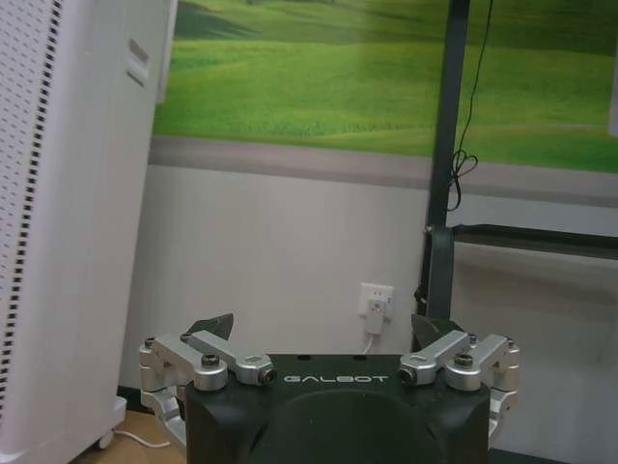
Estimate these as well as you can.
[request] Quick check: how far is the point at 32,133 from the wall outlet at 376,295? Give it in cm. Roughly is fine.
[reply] 78 centimeters
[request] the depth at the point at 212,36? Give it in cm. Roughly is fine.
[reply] 105 centimeters
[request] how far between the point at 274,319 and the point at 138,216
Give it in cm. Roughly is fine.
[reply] 43 centimeters
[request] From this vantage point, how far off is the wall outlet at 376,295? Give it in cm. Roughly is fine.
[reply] 96 centimeters
